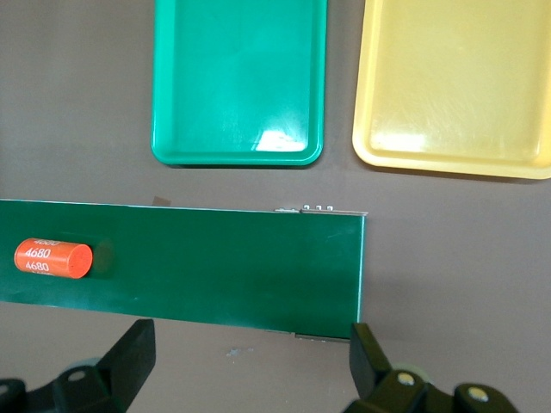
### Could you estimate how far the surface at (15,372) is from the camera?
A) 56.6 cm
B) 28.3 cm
A

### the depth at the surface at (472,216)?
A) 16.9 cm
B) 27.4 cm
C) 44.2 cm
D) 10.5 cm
C

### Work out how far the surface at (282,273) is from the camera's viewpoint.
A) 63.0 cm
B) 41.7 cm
B

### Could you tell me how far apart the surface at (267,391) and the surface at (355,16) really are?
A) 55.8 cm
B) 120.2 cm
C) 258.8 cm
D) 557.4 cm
A

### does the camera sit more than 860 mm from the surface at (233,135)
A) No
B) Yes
A

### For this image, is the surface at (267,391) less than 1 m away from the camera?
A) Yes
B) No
A

